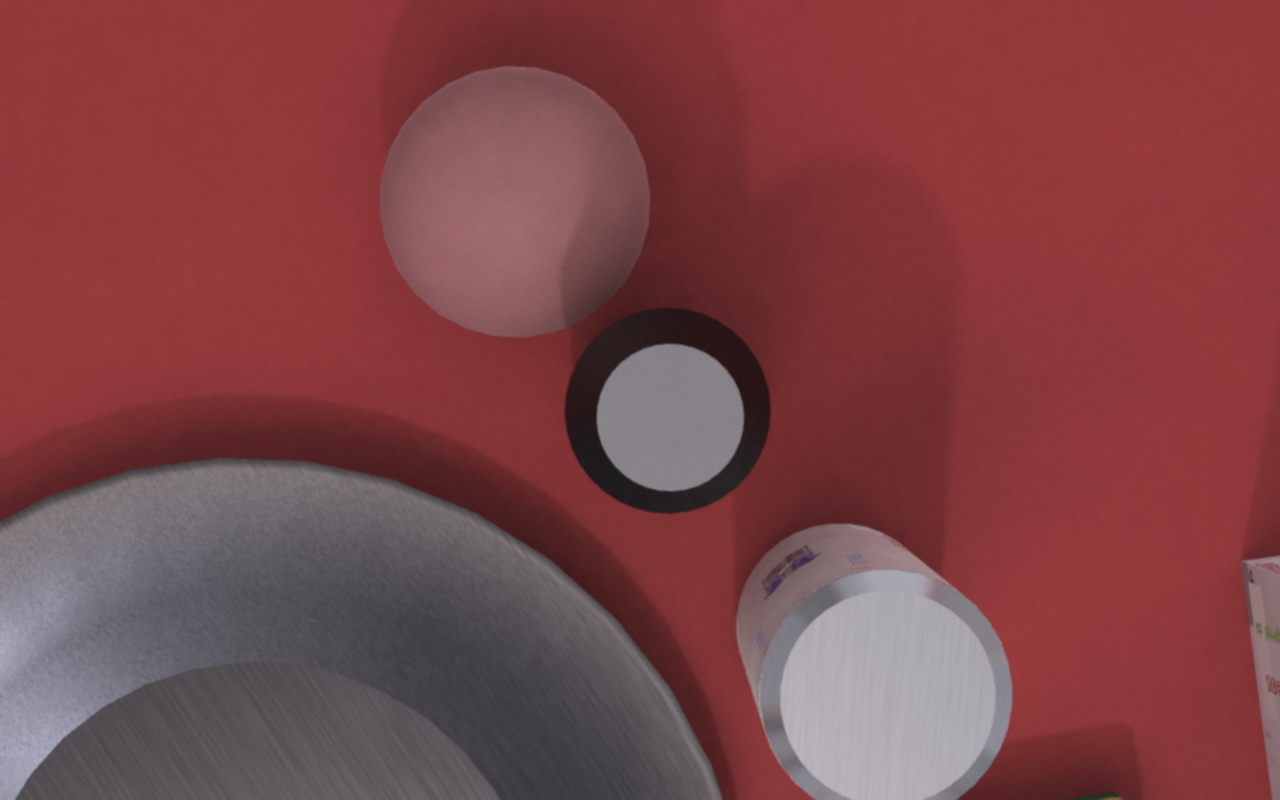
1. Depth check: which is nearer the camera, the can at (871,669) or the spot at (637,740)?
The can at (871,669)
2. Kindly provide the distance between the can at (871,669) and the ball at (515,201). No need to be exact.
14cm
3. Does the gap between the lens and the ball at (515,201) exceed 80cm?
No
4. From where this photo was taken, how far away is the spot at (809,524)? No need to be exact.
66cm
